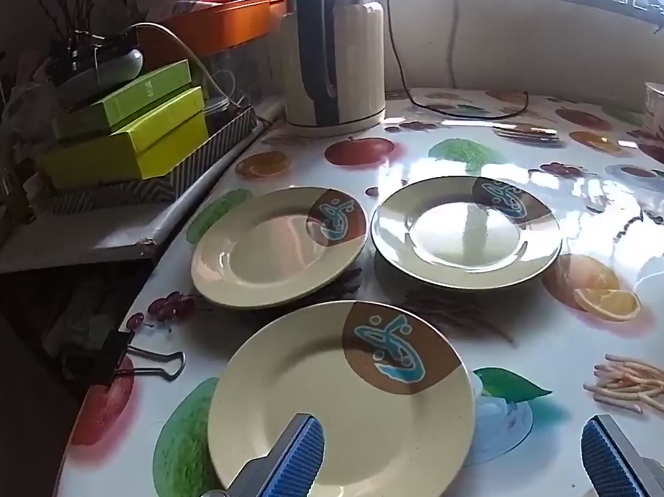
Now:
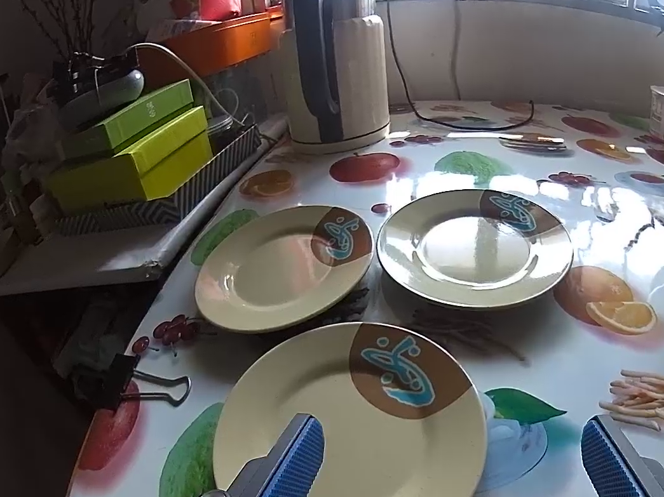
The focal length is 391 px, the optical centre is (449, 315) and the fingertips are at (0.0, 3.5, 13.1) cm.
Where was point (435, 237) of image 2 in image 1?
[427, 221]
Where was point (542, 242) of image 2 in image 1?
[532, 229]
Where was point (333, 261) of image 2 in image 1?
[327, 242]
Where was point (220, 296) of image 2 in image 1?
[215, 273]
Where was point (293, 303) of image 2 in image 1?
[288, 281]
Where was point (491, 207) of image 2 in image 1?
[483, 193]
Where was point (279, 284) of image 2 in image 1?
[274, 263]
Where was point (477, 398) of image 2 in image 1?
[466, 376]
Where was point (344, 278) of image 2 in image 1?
[338, 258]
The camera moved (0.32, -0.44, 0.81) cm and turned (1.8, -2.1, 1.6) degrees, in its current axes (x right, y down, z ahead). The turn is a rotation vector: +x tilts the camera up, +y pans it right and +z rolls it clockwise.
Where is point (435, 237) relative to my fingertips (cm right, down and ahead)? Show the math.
Same point in image 1: (427, 221)
Lens distortion: small
Without the rotation = (427, 221) rotated by (-1.8, 2.1, -1.6) degrees = (439, 234)
Shift in x = 439 - 435 = 4 px, too small to triangulate
Estimated depth ≈ 30.9 cm
Right of the camera = (x - centre x) · depth / focal length = (435 - 449) · 30.9 / 391 = -1.1 cm
Down from the camera = (y - centre y) · depth / focal length = (237 - 315) · 30.9 / 391 = -6.2 cm
Offset = (right, down, depth) - fingertips = (-1.1, -6.2, 30.9) - (0.0, 3.5, 13.1) = (-1.1, -9.7, 17.8) cm
Between the fingers? no
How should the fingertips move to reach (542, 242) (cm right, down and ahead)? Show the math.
Same point in image 1: (532, 229)
Lens distortion: small
Without the rotation = (532, 229) rotated by (-1.8, 2.1, -1.6) degrees = (544, 239)
Shift in y = 239 - 242 = -3 px, too small to triangulate
Estimated depth ≈ 29.8 cm
Right of the camera ≈ 7.3 cm
Down from the camera ≈ -5.7 cm
Offset = (right, down, depth) - fingertips = (7.3, -5.7, 29.8) - (0.0, 3.5, 13.1) = (7.3, -9.2, 16.7) cm
Between the fingers? no
